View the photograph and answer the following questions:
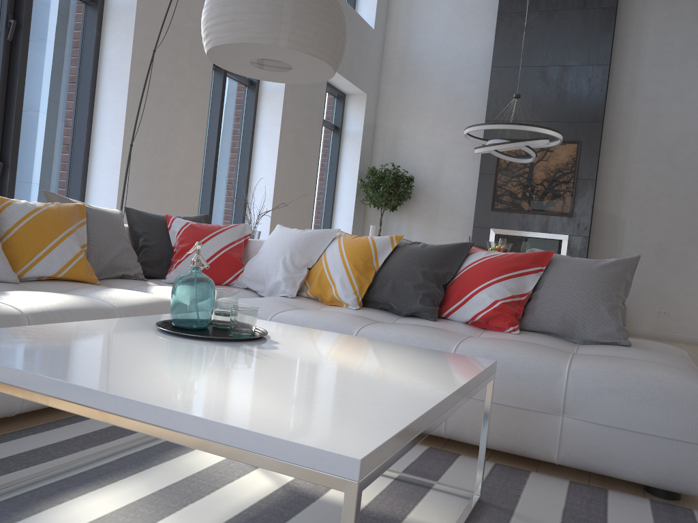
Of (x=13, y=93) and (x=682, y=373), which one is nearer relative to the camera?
(x=682, y=373)

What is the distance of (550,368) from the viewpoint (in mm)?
2165

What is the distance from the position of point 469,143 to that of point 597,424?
7.07 meters

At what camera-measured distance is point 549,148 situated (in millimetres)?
7952

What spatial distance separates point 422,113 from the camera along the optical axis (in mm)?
9004

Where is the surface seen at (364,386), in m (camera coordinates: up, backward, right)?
(-0.27, -1.32, 0.03)

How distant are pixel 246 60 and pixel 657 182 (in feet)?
22.4

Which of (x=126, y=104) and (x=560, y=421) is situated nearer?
(x=560, y=421)

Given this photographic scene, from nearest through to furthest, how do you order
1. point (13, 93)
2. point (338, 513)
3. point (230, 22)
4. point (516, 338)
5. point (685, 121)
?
point (338, 513) → point (230, 22) → point (516, 338) → point (13, 93) → point (685, 121)

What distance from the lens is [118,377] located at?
116cm

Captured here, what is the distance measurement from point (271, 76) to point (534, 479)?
196cm

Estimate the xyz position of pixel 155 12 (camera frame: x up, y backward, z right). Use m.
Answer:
(2.01, -4.88, -1.56)

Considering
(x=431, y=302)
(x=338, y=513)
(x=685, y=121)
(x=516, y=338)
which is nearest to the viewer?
(x=338, y=513)

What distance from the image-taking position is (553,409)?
214 centimetres

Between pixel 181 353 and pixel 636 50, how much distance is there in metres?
8.18

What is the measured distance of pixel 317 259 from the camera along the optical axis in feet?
10.9

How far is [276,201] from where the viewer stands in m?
6.90

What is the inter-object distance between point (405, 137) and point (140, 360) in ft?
26.7

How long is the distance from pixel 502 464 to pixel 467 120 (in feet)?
23.5

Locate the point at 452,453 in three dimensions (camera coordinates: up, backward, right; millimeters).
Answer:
(-726, -2288, 391)

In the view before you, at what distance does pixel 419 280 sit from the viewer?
2982 millimetres

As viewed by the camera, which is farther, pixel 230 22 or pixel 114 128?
pixel 114 128

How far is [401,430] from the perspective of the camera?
1.02 metres
